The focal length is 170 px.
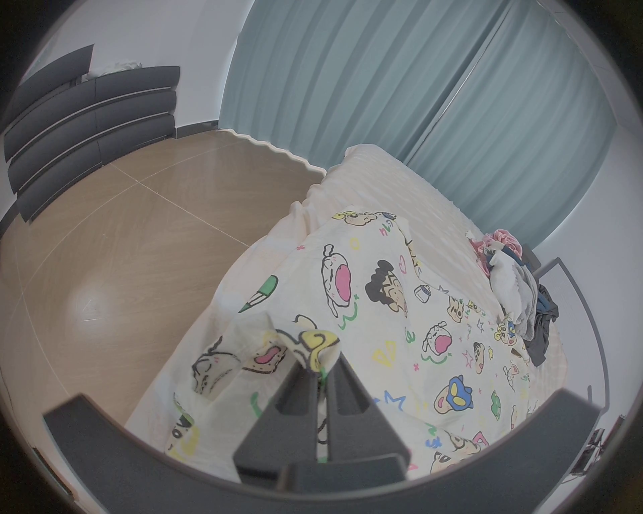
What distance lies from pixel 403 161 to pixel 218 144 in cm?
142.2

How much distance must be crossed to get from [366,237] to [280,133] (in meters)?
1.53

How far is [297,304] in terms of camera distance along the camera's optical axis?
0.368 feet

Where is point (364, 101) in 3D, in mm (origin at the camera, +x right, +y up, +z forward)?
(301, 1081, 932)

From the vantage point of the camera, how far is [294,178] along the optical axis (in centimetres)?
114.4

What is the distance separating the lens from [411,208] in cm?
39.0

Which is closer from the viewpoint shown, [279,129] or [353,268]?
[353,268]

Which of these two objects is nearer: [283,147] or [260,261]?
[260,261]

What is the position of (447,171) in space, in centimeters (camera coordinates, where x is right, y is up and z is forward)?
(95.3, 64.5, 104.3)

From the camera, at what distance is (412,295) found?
0.18 meters

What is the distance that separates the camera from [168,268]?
0.46 meters

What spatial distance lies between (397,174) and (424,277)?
54.3 cm

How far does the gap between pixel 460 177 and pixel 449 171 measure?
10.6cm

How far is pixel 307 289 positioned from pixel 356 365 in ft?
0.21

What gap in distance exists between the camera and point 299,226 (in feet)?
0.65

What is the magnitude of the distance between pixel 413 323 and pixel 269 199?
0.91 metres

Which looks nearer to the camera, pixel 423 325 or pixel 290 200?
pixel 423 325

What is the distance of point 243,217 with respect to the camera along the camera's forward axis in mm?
736

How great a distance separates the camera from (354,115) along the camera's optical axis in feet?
3.36

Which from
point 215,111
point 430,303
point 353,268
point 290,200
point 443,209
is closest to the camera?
point 353,268

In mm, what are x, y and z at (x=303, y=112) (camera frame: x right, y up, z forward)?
(-130, 1105, 1093)

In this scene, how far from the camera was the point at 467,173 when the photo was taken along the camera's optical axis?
99.1cm

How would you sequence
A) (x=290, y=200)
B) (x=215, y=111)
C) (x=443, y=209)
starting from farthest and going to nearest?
1. (x=215, y=111)
2. (x=290, y=200)
3. (x=443, y=209)
